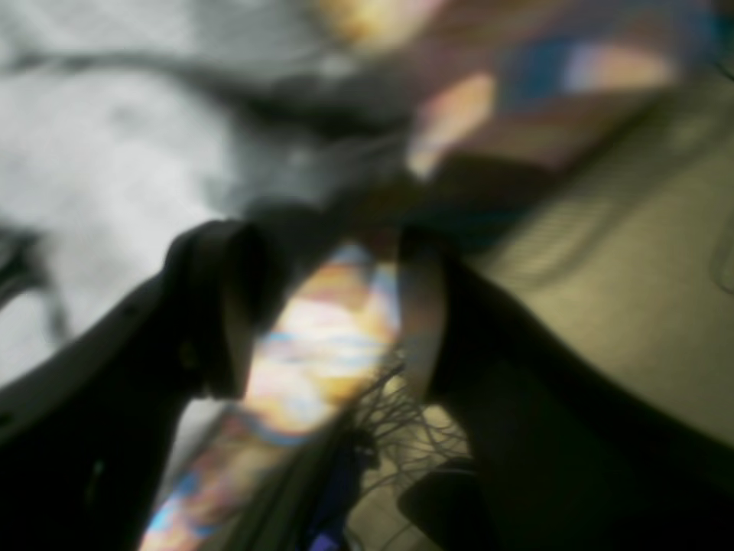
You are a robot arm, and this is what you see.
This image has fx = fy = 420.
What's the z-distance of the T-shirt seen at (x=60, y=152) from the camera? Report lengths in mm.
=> Maybe 129 millimetres.
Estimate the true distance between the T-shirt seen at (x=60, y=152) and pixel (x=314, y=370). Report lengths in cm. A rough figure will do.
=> Looks like 11 centimetres.
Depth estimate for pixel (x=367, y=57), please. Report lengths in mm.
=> Maybe 97 millimetres.
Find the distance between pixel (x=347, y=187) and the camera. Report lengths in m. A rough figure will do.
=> I'd say 0.11 metres.
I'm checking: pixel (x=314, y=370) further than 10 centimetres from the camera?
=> yep
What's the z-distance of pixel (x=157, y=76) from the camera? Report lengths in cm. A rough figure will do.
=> About 11 centimetres.
